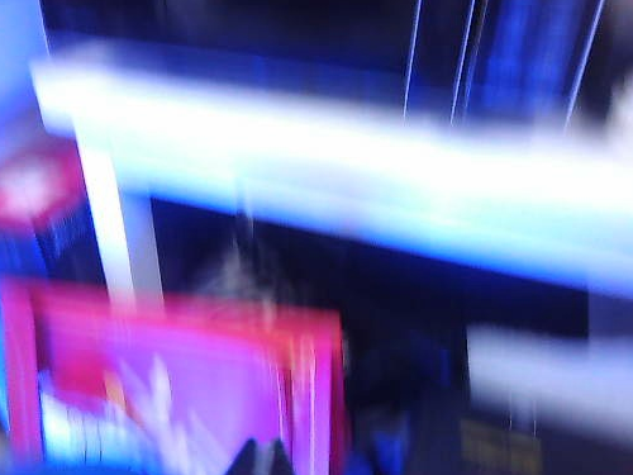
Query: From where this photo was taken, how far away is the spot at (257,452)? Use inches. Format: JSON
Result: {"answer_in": 3.7}
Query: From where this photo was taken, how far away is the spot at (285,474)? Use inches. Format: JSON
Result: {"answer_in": 3.4}
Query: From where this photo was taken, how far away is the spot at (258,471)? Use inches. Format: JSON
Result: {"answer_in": 3.5}
